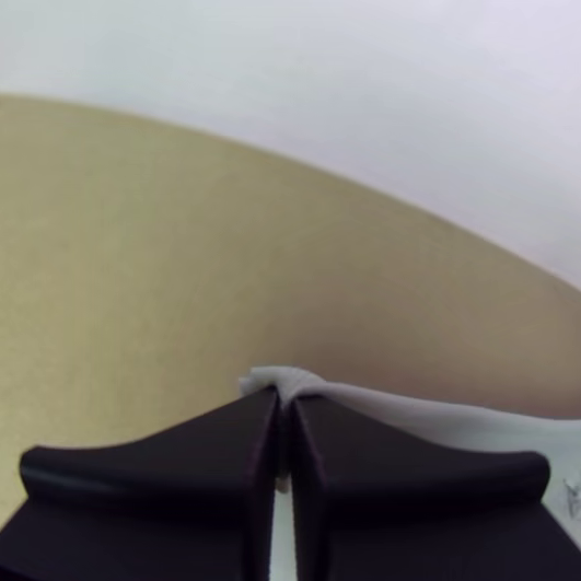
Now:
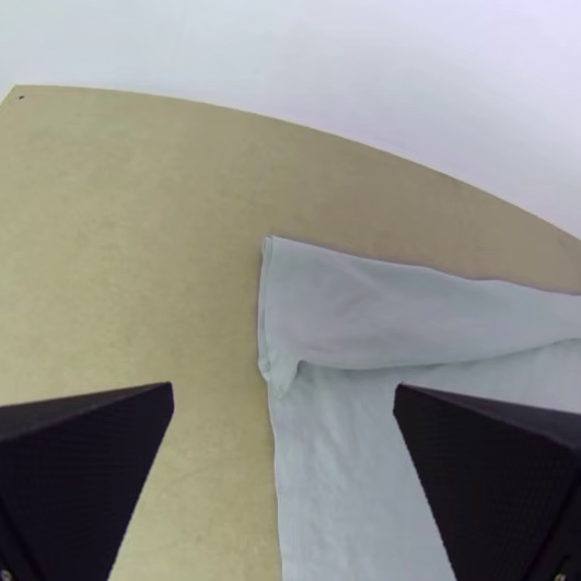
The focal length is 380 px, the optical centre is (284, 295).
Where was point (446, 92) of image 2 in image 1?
[441, 126]
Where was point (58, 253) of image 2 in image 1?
[8, 272]
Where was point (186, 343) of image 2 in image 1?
[140, 386]
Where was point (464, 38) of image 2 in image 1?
[462, 68]
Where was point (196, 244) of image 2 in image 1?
[160, 275]
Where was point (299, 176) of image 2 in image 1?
[280, 209]
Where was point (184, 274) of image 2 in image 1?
[144, 307]
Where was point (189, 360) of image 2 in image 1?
[143, 407]
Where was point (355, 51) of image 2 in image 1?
[347, 78]
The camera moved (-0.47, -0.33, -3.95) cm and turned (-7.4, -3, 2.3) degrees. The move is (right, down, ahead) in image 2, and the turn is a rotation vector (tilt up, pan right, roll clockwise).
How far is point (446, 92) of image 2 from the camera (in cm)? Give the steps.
In image 1: (441, 126)
Lens distortion: too large to triangulate
Depth ≈ 39.2 cm
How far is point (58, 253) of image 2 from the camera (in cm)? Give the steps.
In image 1: (8, 272)
Lens distortion: too large to triangulate
Depth ≈ 26.2 cm
